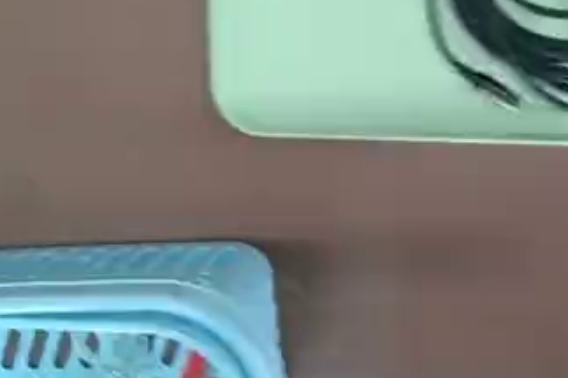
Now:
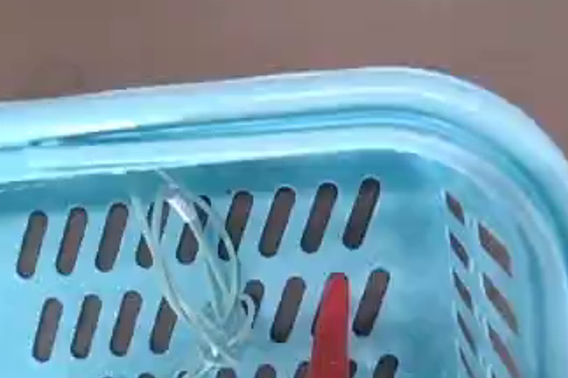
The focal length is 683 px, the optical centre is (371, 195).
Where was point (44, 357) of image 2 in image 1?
[10, 366]
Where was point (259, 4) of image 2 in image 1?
[150, 148]
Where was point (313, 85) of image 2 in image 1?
[121, 299]
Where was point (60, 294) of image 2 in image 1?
[19, 327]
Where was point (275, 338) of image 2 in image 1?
[164, 362]
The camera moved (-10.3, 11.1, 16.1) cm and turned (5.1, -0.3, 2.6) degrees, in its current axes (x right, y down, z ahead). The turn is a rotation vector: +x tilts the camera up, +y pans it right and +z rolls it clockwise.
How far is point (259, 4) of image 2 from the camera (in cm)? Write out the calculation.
Match in image 1: (150, 148)
Lens distortion: small
Corrected for the turn = (150, 148) rotated by (-5.1, 0.3, -2.6) degrees = (154, 219)
Shift in y = 219 − 4 = 215 px
Pixels from centre = 219 − 195 = 24 px
Depth = (focal length × move down − pixels from centre × move ahead) / shift = (683 × 11.1 − 24 × 16.1) / 215 = (7581.3 − 386.4) / 215 = 7194.9 / 215 = 33.5 cm
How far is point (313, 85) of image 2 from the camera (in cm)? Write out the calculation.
Match in image 1: (121, 299)
Lens distortion: small
Corrected for the turn = (121, 299) rotated by (-5.1, 0.3, -2.6) degrees = (127, 373)
Shift in y = 373 − 85 = 288 px
Pixels from centre = 373 − 195 = 178 px
Depth = (focal length × move down − pixels from centre × move ahead) / shift = (683 × 11.1 − 178 × 16.1) / 288 = (7581.3 − 2865.8) / 288 = 4715.5 / 288 = 16.4 cm
